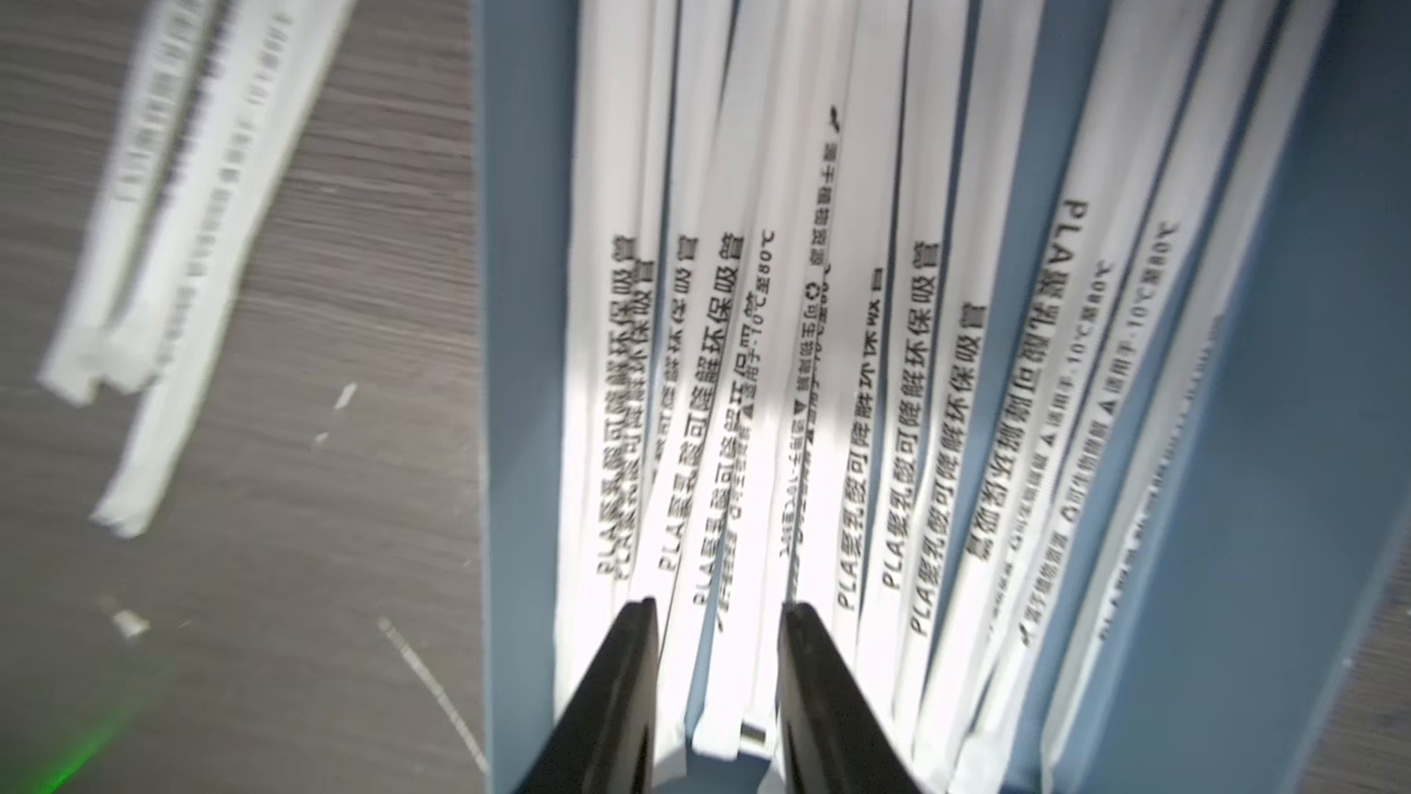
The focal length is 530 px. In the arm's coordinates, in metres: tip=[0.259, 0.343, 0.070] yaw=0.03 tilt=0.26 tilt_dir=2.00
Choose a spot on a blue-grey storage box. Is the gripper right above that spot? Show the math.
Blue-grey storage box: at (1361, 323)
Spot straight below the gripper: (755, 490)
Gap right in the image ≈ 0.127 m
Gap up in the image ≈ 0.046 m
Image right, in the arm's axes = (cos(yaw), sin(yaw)) = (cos(0.03), sin(0.03)) = (1.000, 0.030)
Image up, in the arm's axes = (-sin(yaw), cos(yaw)) = (-0.030, 1.000)
Move = gap right * image right + gap up * image up = 0.127 * (1.000, 0.030) + 0.046 * (-0.030, 1.000) = (0.126, 0.050) m
New position = tip + move = (0.259, 0.343) + (0.126, 0.050) = (0.385, 0.393) m
Length of the move = sqrt(0.126^2 + 0.050^2) = 0.136 m
Lined up (within 0.02 m)? 0.136 >= 0.02, so no
